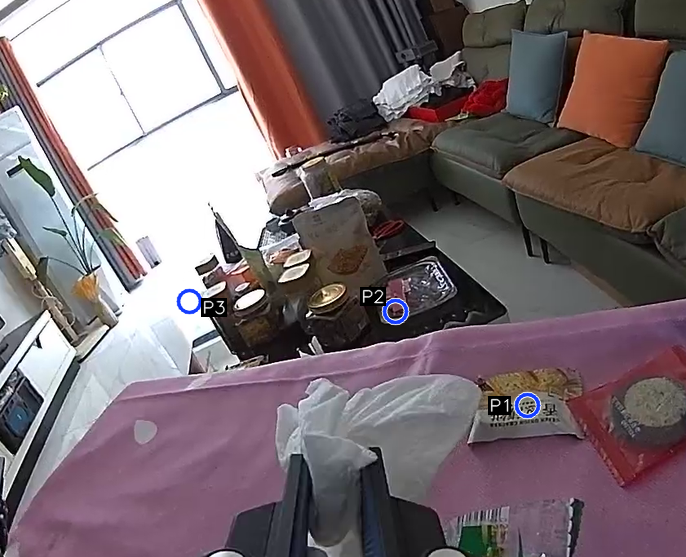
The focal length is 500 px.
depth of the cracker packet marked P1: 0.24 m.
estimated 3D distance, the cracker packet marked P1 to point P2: 0.72 m.
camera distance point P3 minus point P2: 1.89 m.
